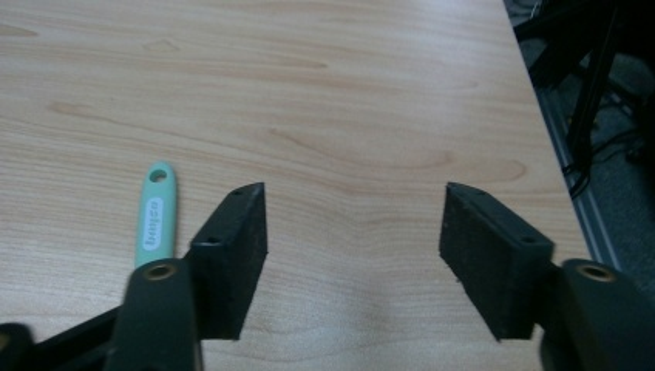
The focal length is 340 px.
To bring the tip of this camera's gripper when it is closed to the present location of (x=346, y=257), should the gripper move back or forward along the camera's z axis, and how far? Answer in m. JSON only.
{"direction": "forward", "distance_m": 0.034}

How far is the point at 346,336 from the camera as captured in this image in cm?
13.0

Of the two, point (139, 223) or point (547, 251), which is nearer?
point (547, 251)

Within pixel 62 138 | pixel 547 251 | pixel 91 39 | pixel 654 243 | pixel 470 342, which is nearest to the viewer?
pixel 547 251

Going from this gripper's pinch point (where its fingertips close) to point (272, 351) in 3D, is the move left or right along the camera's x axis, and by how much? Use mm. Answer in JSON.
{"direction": "left", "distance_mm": 29}

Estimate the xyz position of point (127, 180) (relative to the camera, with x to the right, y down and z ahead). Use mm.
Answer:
(-93, -3, 156)

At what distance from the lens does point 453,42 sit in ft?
0.765

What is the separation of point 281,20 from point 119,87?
0.364ft

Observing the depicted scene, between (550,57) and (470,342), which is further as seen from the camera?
(550,57)

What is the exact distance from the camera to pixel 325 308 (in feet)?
0.441

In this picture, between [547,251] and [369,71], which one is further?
[369,71]

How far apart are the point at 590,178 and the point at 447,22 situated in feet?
3.292

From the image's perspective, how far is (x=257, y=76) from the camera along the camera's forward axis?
0.198 m

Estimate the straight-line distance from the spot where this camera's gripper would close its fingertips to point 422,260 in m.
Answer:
0.056

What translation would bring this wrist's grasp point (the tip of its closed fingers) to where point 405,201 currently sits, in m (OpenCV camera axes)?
(0.030, -0.001, 0.051)

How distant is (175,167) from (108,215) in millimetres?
35

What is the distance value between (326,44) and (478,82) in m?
0.101

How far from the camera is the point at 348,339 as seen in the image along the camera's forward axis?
0.129m

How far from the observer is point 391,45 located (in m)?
0.225

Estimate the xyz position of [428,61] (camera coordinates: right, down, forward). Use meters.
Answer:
(0.068, -0.083, 0.220)

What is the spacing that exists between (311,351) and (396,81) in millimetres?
159

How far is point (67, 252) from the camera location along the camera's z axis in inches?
5.37

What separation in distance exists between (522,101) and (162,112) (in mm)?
213

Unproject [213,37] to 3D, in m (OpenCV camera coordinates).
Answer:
(-0.071, -0.094, 0.212)

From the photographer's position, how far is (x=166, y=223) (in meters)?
0.140

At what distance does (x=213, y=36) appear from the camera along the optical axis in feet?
0.698

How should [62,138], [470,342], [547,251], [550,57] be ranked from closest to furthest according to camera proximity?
[547,251], [470,342], [62,138], [550,57]
